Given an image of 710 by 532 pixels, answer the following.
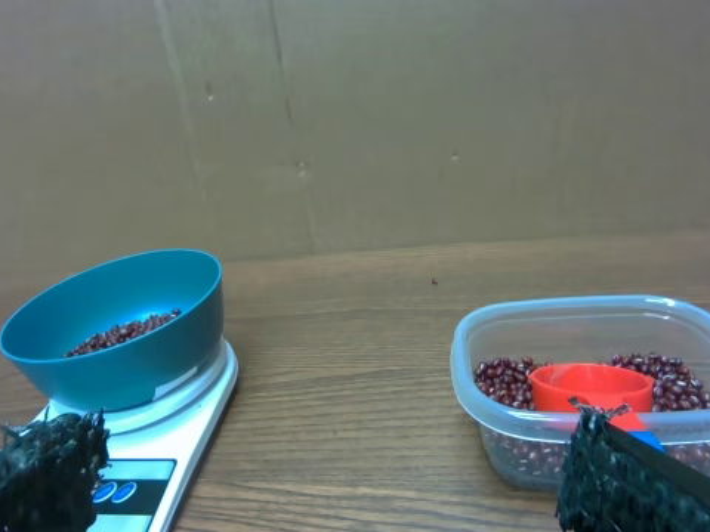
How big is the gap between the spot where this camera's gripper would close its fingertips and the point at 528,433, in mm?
181

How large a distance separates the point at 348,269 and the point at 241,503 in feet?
1.091

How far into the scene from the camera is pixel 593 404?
26.1 centimetres

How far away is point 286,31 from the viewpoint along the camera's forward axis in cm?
54.5

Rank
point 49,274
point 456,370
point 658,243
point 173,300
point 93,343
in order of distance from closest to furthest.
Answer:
point 456,370
point 93,343
point 173,300
point 658,243
point 49,274

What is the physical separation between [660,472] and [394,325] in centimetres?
39.7

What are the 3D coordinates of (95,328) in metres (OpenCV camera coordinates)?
(-0.236, 0.057, 0.426)

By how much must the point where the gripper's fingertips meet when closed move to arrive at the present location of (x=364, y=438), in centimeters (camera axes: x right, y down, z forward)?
(1.0, 8.9, 24.8)

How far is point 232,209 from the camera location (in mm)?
644

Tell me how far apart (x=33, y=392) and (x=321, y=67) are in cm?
45.7

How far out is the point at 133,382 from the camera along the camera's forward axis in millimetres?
321

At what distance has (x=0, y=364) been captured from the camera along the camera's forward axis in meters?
0.502

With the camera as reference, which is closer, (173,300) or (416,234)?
(173,300)

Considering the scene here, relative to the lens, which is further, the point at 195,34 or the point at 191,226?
the point at 191,226

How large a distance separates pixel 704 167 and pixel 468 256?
274 mm

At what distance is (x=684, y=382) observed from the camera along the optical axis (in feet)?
0.986

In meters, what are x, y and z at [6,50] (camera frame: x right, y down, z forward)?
(-0.450, -0.278, 0.597)

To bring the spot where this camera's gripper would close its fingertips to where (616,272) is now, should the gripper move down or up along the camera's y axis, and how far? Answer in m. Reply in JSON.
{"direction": "up", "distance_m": 0.028}

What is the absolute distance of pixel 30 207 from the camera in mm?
690

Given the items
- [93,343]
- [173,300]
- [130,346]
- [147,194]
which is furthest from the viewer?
[147,194]

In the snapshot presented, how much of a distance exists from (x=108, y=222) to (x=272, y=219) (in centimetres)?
24.8

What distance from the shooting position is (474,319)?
328 mm

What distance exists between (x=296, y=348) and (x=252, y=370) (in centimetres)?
4.7

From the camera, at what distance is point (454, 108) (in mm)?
553

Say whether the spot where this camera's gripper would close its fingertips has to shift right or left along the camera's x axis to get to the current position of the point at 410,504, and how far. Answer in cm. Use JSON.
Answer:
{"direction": "right", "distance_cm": 3.7}

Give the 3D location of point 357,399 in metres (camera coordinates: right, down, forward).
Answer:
(0.001, 0.106, 0.380)

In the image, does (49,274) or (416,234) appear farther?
(49,274)
